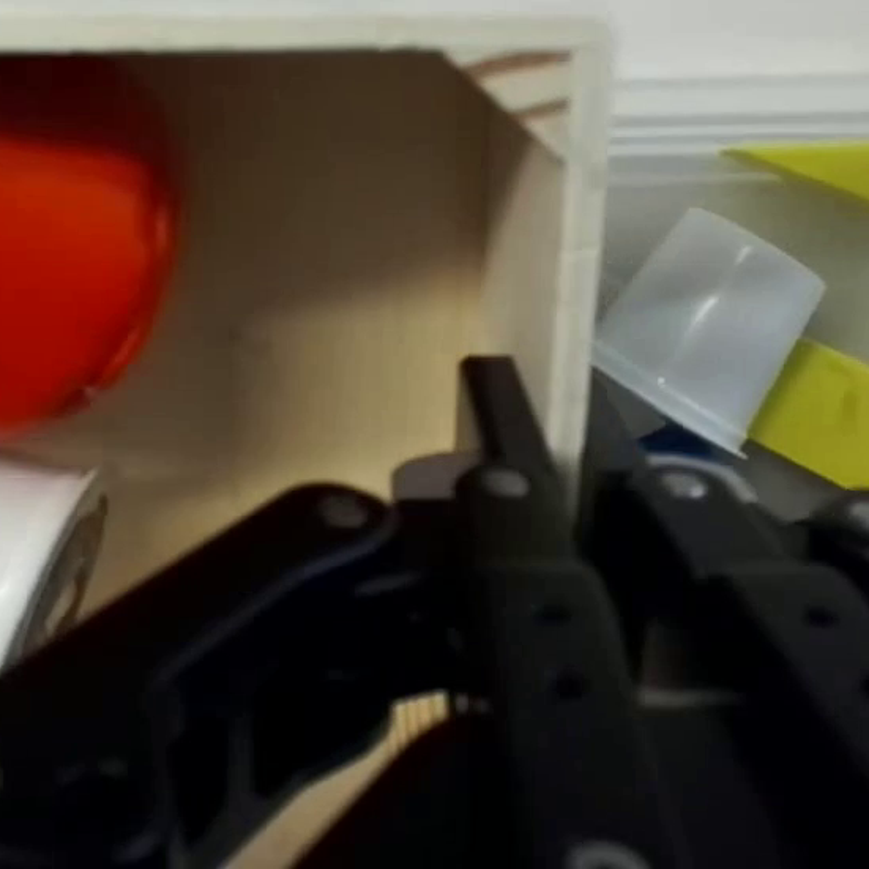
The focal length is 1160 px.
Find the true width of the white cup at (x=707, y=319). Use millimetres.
approx. 43 mm
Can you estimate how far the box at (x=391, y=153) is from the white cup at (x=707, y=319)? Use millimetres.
approx. 125 mm
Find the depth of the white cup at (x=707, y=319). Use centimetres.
approx. 27.2 cm
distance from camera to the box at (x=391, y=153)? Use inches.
approx. 7.1 in
